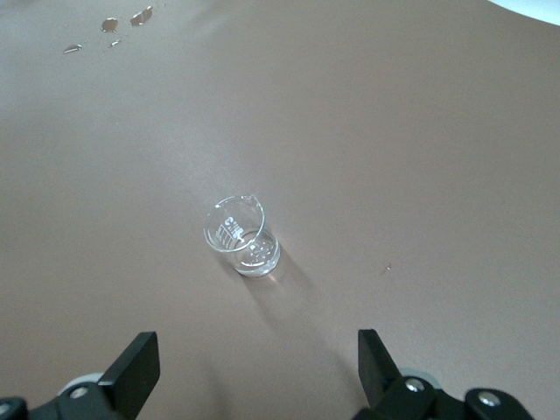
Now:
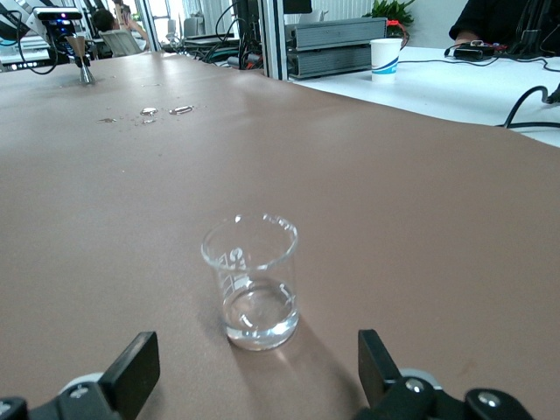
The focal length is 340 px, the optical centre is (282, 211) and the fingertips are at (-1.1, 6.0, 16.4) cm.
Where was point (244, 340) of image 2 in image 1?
[248, 273]
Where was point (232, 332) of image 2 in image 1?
[239, 270]
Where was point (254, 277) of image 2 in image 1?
[245, 232]
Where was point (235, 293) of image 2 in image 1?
[235, 240]
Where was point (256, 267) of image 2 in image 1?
[246, 228]
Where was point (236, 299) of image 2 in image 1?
[236, 245]
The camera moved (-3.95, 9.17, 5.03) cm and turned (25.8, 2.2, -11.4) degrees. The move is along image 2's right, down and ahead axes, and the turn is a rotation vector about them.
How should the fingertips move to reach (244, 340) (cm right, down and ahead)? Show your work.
In image 1: (248, 273)
Lens distortion: small
Without the rotation = (248, 273) rotated by (-25.8, -2.2, 11.4) degrees = (194, 447)
Disparity in y = 447 − 340 = 107 px
Pixels from centre = 447 − 211 = 236 px
Depth = (focal length × move down − pixels from centre × move ahead) ÷ disparity = (340 × 9.17 − 236 × 5.03) ÷ 107 = (3117.8 − 1187.08) ÷ 107 = 1930.72 ÷ 107 = 18.0 cm
Right of the camera = (x − centre x) × depth ÷ focal length = (244 − 282) × 18.0 ÷ 340 = -2.0 cm
Down from the camera = (y − centre y) × depth ÷ focal length = (340 − 211) × 18.0 ÷ 340 = 6.8 cm
Offset = (right, down, depth) − fingertips = (-2.0, 6.8, 18.0) − (-1.1, 6.0, 16.4) = (-0.9, 0.8, 1.6) cm
Between the fingers? no
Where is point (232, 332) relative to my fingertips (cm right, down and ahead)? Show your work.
In image 1: (239, 270)
Lens distortion: small
Without the rotation = (239, 270) rotated by (-25.8, -2.2, 11.4) degrees = (185, 440)
Disparity in y = 440 − 332 = 108 px
Pixels from centre = 440 − 211 = 229 px
Depth = (focal length × move down − pixels from centre × move ahead) ÷ disparity = (340 × 9.17 − 229 × 5.03) ÷ 108 = (3117.8 − 1151.87) ÷ 108 = 1965.93 ÷ 108 = 18.2 cm
Right of the camera = (x − centre x) × depth ÷ focal length = (232 − 282) × 18.2 ÷ 340 = -2.7 cm
Down from the camera = (y − centre y) × depth ÷ focal length = (332 − 211) × 18.2 ÷ 340 = 6.5 cm
Offset = (right, down, depth) − fingertips = (-2.7, 6.5, 18.2) − (-1.1, 6.0, 16.4) = (-1.6, 0.5, 1.8) cm
Between the fingers? no
